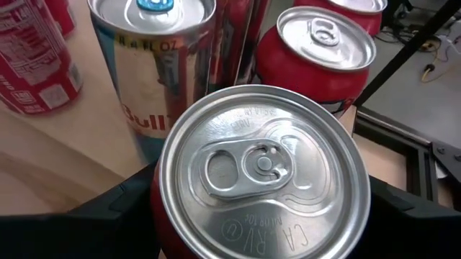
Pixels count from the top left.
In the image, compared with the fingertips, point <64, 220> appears lower.
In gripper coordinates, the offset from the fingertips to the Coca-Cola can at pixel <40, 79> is 0.15 meters to the left, 0.03 meters up and 0.08 meters forward.
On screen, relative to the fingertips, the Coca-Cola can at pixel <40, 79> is higher.
